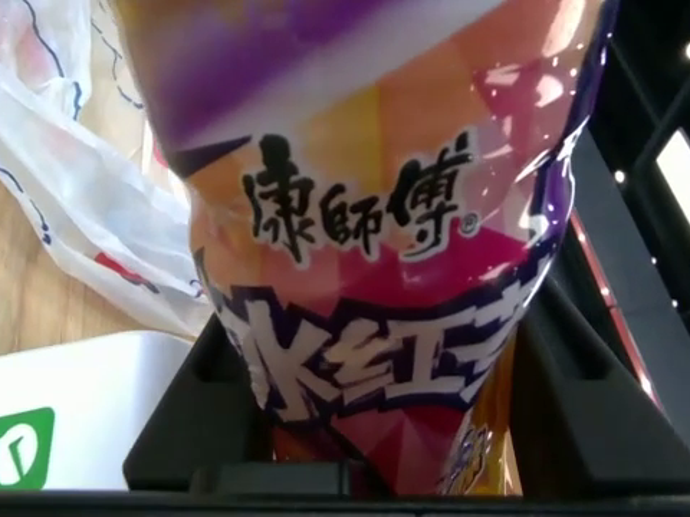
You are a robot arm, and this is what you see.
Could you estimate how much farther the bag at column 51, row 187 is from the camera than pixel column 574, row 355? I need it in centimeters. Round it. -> approximately 7 cm
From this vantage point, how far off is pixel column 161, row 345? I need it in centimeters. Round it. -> approximately 13 cm
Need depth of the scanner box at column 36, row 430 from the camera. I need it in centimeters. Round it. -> approximately 11 cm
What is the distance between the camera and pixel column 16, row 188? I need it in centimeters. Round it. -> approximately 15 cm
